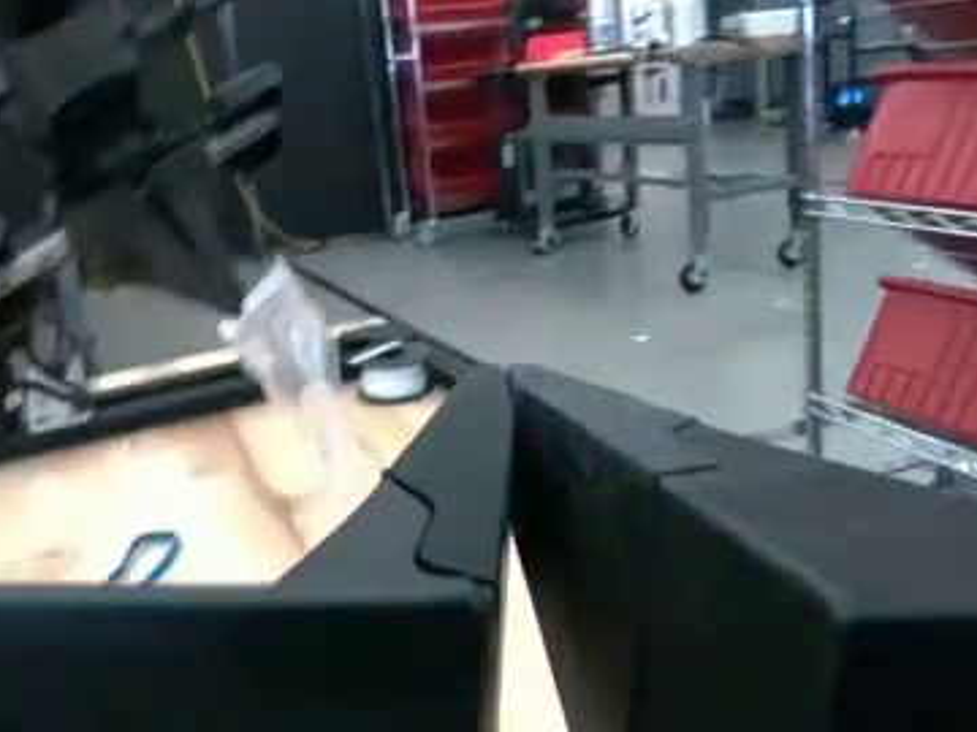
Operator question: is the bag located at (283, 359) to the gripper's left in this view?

Yes.

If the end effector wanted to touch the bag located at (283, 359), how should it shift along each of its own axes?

0.068 m to the left / 0.119 m down / 0.239 m forward.

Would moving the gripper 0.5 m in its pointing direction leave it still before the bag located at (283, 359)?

No.

